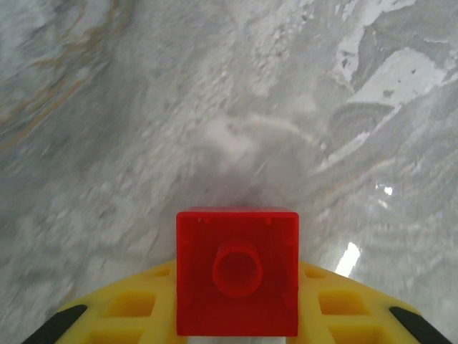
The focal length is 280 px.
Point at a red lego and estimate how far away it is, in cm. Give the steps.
Position in the image: (217, 293)
Opposite edges: (177, 271), (298, 272)
Apparent span = √((298 − 177)² + (272 − 271)²) = 121 px
True span ≈ 2.9 cm
Distance = focal length × true span ÷ apparent span = 280 × 2.9 ÷ 121 = 6.7 cm
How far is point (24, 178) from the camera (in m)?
0.102
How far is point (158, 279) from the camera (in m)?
0.076
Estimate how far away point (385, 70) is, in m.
0.106
